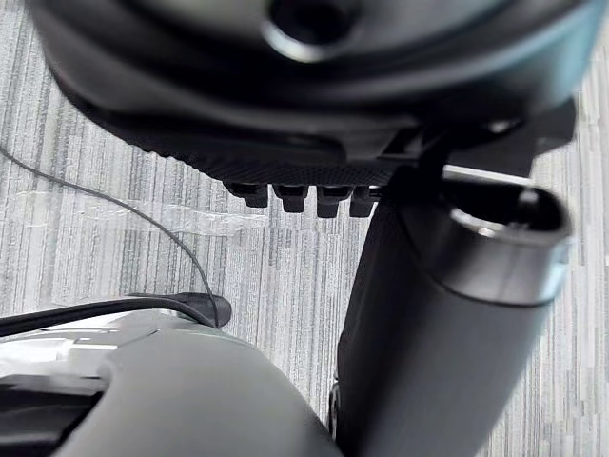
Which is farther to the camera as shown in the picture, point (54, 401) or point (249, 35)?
point (54, 401)

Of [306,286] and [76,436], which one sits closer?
[76,436]

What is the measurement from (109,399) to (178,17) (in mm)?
88

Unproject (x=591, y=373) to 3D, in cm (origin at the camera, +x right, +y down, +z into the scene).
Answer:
(89.0, 41.9, 89.5)

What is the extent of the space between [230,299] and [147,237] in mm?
196

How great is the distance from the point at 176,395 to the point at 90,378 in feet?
0.080

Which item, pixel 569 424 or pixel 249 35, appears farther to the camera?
pixel 569 424

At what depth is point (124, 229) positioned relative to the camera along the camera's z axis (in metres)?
0.526

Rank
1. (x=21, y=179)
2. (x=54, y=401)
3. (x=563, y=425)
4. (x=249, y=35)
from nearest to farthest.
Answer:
(x=249, y=35) → (x=54, y=401) → (x=21, y=179) → (x=563, y=425)

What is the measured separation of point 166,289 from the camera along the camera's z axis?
1.777 feet

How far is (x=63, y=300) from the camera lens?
0.499 metres

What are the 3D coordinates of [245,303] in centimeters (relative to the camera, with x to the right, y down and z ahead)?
(-14.4, 12.2, 58.1)

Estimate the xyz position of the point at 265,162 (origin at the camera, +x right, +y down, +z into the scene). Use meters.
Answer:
(-0.011, -0.017, 0.060)

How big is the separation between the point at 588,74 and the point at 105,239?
5.027ft

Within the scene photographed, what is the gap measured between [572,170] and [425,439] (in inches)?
47.42

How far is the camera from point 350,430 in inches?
2.53

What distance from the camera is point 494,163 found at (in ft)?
0.155

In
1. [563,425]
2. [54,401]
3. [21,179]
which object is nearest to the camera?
[54,401]

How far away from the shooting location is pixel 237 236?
0.579 m

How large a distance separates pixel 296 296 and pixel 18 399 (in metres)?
0.540

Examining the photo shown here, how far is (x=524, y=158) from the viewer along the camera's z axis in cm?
4.6

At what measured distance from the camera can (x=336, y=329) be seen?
641mm

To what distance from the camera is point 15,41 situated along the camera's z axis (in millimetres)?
489
